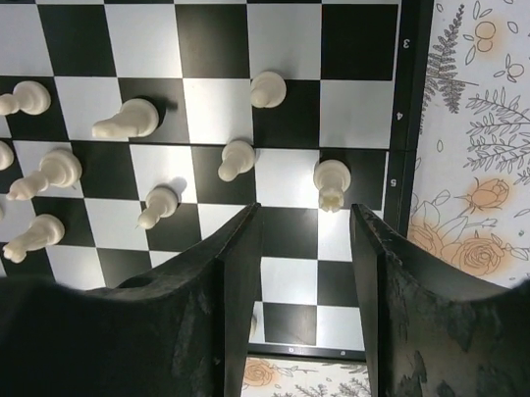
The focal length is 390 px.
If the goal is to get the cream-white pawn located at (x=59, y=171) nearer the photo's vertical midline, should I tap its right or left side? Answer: left
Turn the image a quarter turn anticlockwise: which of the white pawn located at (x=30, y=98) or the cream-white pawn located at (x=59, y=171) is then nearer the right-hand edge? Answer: the cream-white pawn
